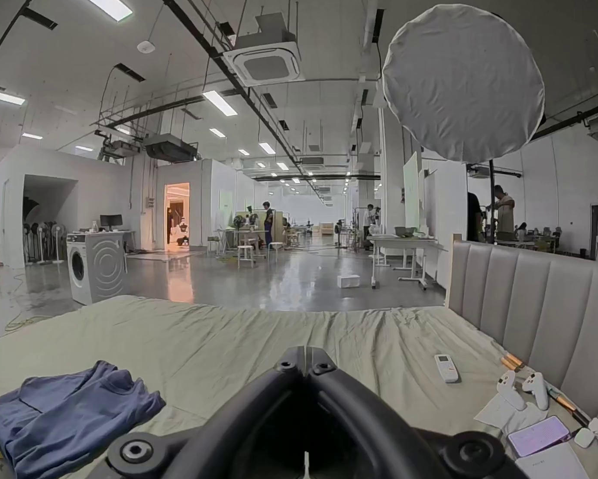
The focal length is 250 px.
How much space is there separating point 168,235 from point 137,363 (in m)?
8.050

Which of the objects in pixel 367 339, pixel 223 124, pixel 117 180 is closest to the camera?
pixel 367 339

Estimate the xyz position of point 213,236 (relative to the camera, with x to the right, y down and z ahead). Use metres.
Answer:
(-2.396, -0.079, 6.648)

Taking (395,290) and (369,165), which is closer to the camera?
(395,290)

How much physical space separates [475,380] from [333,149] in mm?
8770

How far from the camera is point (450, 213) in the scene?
9.256 feet

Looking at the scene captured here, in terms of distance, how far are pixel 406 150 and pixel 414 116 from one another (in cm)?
545.6

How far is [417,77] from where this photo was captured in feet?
3.131

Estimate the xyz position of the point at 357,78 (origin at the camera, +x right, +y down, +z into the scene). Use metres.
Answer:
(1.626, -4.635, 5.964)

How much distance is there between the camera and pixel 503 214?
3.339 metres

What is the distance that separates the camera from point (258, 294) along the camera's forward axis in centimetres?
328.2

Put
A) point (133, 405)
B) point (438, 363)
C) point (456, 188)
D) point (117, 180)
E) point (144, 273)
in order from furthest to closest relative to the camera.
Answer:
point (117, 180), point (144, 273), point (456, 188), point (438, 363), point (133, 405)

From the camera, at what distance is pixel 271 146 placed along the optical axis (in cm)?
808.8

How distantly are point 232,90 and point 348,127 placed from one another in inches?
202.60

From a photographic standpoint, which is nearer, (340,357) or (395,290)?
(340,357)

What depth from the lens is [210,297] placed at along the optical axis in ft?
10.146

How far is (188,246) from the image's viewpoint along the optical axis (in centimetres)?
761.3

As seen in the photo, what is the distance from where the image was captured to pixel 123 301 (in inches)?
46.74

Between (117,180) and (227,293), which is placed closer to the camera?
(227,293)

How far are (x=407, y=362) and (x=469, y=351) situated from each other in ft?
0.780

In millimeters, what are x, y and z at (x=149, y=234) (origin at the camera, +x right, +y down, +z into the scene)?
(-5021, -194, 7281)

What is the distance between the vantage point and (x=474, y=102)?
850 millimetres

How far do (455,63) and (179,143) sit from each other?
24.611ft
